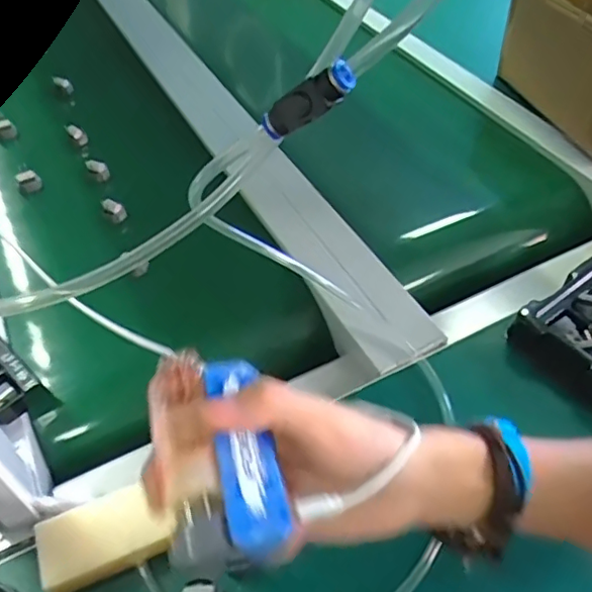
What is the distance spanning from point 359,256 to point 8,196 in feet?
1.481

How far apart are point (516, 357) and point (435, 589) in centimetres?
22.9

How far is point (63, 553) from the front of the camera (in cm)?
41.6

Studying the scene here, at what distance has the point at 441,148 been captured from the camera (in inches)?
33.28

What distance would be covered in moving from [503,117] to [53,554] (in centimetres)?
74.5

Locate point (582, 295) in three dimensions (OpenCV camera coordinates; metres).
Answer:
(0.272, 0.000, 0.553)

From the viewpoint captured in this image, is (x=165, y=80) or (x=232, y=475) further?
(x=165, y=80)

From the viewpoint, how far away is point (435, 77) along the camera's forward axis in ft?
2.947

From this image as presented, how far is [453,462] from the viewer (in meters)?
0.283

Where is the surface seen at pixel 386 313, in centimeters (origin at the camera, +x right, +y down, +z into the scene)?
(8.9, 1.7, 57.6)

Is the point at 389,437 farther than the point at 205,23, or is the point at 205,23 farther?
the point at 205,23

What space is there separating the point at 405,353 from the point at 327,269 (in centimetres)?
13.5

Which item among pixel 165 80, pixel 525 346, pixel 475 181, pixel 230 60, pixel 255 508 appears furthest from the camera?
pixel 230 60

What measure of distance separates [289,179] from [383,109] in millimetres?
292

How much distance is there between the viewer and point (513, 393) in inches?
20.48

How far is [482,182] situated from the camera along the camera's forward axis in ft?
2.620

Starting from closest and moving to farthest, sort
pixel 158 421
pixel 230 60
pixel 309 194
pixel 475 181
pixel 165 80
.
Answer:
pixel 158 421 < pixel 309 194 < pixel 475 181 < pixel 165 80 < pixel 230 60

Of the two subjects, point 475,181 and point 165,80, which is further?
point 165,80

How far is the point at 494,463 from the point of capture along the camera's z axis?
0.297 metres

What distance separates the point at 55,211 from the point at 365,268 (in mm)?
404

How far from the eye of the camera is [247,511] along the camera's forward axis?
0.220 meters

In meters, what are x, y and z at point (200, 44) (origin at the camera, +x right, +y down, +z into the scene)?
(-0.312, -0.821, 1.905)

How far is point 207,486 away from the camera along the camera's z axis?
0.748 ft
